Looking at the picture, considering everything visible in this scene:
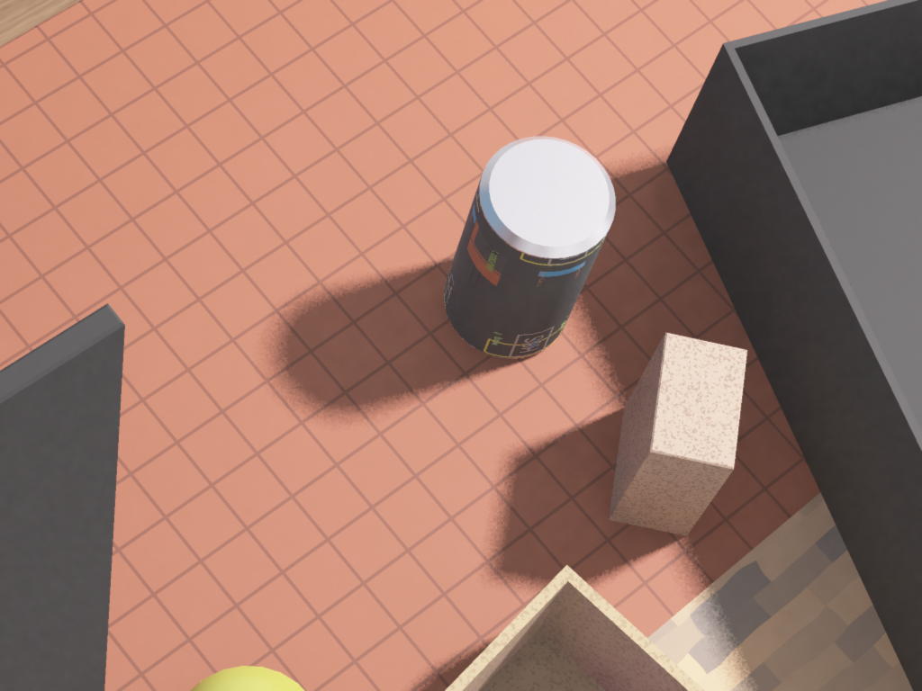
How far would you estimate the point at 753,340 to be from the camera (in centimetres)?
120.0

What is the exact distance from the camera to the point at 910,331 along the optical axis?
121.8cm

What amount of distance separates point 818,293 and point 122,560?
0.361 m

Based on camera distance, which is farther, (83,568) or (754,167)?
(754,167)

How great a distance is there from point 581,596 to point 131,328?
27.3 centimetres

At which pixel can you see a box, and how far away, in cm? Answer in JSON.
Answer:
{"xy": [678, 435], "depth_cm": 107.3}

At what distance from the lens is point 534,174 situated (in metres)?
1.086

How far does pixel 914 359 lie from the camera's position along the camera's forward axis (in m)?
1.211

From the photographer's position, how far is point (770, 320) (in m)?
1.173

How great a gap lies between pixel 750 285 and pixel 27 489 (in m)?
0.585

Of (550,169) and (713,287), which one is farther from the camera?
(713,287)

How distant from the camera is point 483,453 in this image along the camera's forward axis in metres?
1.154

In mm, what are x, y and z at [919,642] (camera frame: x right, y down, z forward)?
(223, 145, 1113)

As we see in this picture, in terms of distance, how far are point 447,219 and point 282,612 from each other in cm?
23.5

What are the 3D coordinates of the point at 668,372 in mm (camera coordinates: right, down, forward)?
(99, 13, 1086)

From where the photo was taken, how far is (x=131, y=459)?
1.123 m

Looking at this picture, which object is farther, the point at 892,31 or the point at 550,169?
the point at 892,31

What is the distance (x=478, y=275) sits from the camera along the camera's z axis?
3.661 feet
